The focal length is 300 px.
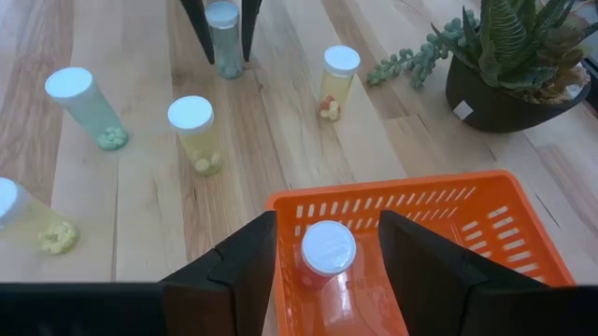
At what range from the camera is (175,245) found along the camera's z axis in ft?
0.67

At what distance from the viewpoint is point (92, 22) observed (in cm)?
30.6

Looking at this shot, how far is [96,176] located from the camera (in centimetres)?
22.3

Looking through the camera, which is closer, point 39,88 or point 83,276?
point 83,276

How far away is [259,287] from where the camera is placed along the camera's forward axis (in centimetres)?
7.9

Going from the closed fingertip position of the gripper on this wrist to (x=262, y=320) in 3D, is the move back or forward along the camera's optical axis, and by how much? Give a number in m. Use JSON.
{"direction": "back", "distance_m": 0.026}

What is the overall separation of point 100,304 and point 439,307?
0.07 m

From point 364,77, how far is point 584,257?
22.7 cm

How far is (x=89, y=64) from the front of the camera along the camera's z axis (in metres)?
0.28

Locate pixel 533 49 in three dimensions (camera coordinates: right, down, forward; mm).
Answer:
(154, -80, 198)

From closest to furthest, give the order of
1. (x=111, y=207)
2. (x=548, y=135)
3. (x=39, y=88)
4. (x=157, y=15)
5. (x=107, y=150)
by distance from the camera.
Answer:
1. (x=111, y=207)
2. (x=107, y=150)
3. (x=39, y=88)
4. (x=548, y=135)
5. (x=157, y=15)

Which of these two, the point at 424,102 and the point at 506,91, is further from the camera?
the point at 424,102

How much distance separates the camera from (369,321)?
18.8 centimetres

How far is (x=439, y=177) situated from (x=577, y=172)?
0.591 ft

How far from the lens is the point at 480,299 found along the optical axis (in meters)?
0.06

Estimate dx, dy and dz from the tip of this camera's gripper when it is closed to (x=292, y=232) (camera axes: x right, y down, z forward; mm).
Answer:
(-15, 22, 85)

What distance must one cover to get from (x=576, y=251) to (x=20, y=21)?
20.99 inches

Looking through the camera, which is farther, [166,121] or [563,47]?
[166,121]

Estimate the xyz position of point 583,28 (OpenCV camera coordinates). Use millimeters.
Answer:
(177, -88, 188)

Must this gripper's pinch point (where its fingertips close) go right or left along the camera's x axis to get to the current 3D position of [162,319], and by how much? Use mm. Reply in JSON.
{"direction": "left", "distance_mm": 27}

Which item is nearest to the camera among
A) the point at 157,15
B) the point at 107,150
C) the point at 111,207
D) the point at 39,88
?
the point at 111,207

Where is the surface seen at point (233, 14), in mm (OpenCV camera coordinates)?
(-52, -121, 234)

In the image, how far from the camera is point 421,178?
178 mm

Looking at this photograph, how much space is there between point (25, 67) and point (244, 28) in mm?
205

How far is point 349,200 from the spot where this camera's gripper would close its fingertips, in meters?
0.07

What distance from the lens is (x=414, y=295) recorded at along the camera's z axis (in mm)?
80

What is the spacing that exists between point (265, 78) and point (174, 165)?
11.8 cm
